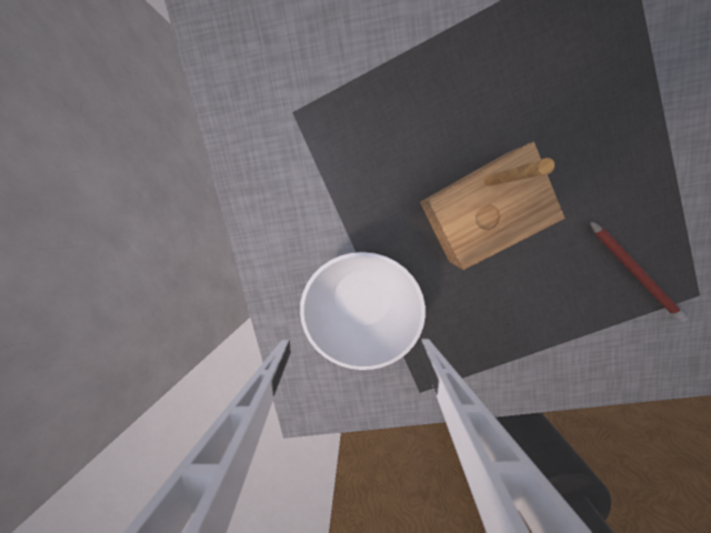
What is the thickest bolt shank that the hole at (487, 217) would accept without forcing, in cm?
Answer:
2.0
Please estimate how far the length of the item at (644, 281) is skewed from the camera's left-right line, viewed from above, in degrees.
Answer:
42
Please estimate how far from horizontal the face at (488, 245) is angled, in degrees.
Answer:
0
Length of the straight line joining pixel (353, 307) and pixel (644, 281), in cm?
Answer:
27.4
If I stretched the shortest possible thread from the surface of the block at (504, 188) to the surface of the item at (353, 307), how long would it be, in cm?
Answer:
4.0
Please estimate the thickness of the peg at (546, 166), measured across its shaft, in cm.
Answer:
0.8
